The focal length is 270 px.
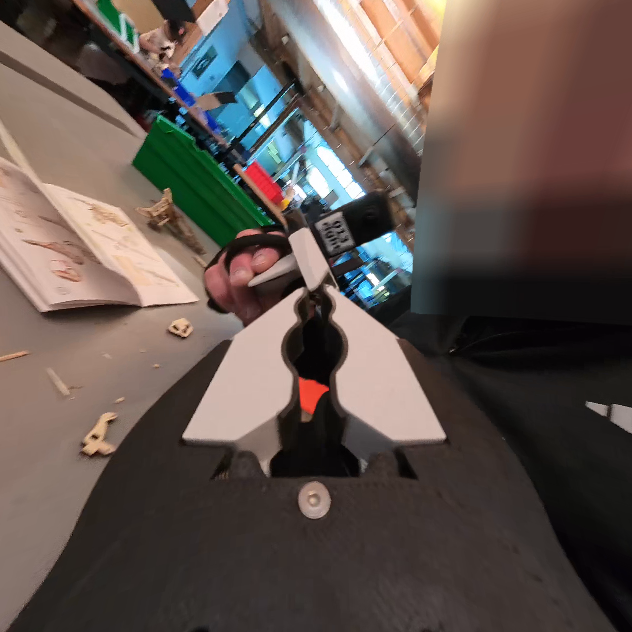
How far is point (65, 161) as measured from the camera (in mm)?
331

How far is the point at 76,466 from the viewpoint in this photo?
5.52 inches

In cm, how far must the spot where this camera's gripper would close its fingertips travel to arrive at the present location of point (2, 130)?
27.2

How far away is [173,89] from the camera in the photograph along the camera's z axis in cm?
255.4

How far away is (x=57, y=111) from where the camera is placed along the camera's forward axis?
0.409 m

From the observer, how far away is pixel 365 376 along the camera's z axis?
0.080 meters

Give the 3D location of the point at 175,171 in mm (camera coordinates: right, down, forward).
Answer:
(-270, -279, 510)

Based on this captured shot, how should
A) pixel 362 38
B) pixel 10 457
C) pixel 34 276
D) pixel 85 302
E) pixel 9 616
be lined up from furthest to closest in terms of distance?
pixel 362 38, pixel 85 302, pixel 34 276, pixel 10 457, pixel 9 616

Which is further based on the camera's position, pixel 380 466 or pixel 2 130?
pixel 2 130

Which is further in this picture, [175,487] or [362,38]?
[362,38]

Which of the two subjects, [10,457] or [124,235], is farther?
[124,235]

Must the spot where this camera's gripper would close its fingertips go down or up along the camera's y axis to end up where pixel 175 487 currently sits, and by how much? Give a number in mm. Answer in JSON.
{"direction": "down", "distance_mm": 51}

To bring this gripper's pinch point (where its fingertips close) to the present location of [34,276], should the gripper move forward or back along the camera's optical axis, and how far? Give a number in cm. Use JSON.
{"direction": "forward", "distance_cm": 2.5}

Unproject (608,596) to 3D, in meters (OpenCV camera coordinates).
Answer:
(0.143, 0.137, 0.129)

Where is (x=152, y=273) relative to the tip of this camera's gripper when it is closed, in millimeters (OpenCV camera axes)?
(-192, -35, 160)

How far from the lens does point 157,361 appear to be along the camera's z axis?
230 millimetres

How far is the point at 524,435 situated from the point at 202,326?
0.319m

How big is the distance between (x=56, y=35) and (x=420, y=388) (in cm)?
358.7

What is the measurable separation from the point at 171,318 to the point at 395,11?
14.883ft

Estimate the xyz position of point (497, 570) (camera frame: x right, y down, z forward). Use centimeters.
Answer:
(2.8, 4.0, 4.1)

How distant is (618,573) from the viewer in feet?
0.422

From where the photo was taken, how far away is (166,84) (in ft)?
7.955

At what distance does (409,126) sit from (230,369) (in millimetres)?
4456

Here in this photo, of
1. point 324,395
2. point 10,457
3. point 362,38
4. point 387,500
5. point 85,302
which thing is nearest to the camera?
point 387,500

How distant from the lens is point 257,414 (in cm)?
6.9

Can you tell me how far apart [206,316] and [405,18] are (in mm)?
4566

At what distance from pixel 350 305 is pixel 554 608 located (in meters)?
0.091
